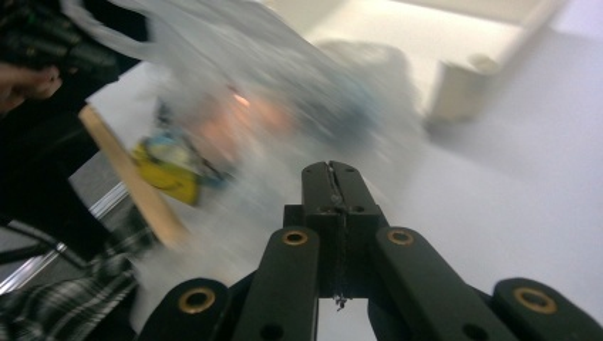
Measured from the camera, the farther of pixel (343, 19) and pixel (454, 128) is pixel (343, 19).
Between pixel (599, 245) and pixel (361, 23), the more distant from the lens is pixel (361, 23).
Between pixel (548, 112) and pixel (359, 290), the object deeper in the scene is pixel (548, 112).
